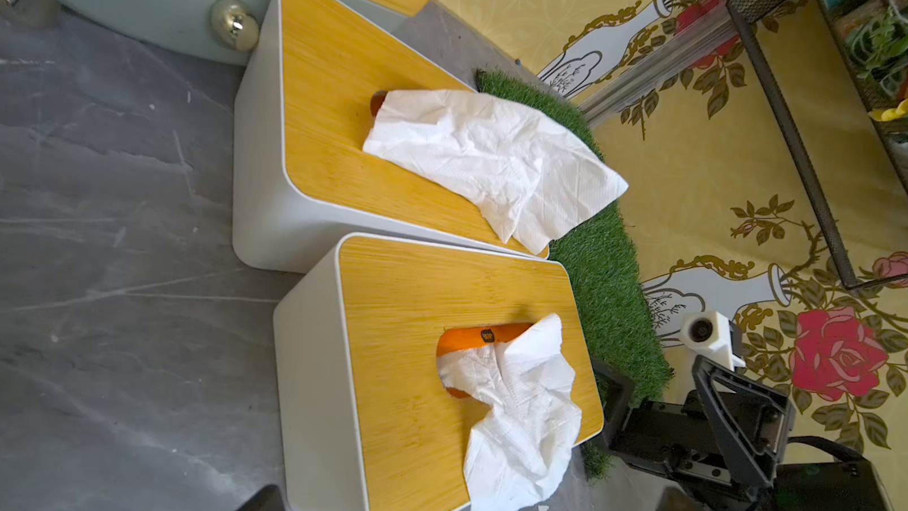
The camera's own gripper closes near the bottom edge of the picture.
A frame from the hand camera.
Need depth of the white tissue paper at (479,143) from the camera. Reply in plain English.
Its depth is about 21.4cm.
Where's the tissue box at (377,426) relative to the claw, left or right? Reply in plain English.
The tissue box at (377,426)? left.
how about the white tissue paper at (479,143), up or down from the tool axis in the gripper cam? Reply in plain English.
Nudge it up.
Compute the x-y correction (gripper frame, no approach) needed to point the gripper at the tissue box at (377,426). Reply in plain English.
The gripper should go 3.7cm left and 3.3cm down.
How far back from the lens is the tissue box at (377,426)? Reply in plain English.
Approximately 16.2cm.
